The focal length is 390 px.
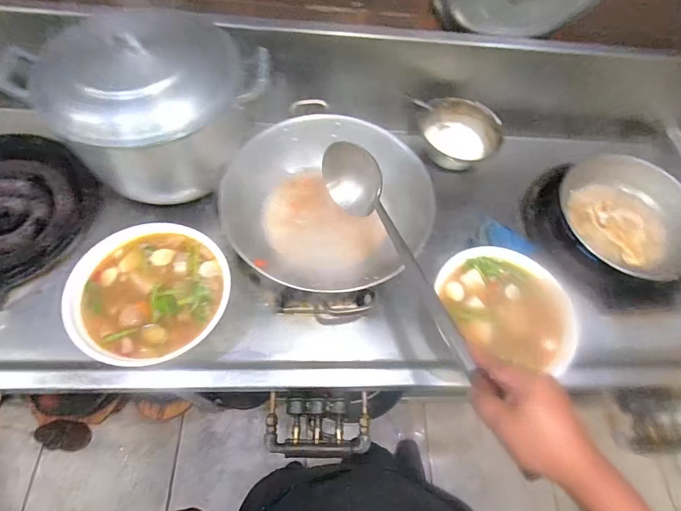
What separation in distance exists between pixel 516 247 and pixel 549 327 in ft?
0.624

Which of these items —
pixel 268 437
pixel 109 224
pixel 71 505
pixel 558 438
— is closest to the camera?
pixel 558 438

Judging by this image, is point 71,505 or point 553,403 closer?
point 553,403

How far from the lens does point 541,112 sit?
83.5cm

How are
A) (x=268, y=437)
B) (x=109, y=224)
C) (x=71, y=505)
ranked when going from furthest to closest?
(x=71, y=505)
(x=109, y=224)
(x=268, y=437)

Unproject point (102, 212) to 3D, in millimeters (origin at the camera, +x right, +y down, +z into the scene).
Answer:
(-451, -82, 732)

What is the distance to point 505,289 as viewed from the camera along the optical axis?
0.644 metres

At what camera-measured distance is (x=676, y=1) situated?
31.45 inches

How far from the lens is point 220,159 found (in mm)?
651

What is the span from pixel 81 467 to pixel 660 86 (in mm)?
1893

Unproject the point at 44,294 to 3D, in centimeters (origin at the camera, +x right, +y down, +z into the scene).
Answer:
(-50.5, 6.6, 65.8)

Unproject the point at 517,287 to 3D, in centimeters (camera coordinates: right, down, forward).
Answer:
(29.3, 5.3, 63.8)

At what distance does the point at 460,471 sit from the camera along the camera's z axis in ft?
4.028

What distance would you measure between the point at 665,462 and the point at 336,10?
1.785 meters

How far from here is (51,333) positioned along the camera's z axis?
64.7cm

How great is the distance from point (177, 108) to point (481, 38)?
1.997 ft

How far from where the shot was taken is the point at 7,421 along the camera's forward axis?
1.161 meters

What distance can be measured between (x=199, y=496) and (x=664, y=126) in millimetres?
1635

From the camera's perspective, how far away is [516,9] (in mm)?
730

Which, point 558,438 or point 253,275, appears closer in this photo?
point 558,438

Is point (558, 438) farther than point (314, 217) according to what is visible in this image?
No

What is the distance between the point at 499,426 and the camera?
1.170 feet

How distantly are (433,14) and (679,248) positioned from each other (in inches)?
25.61
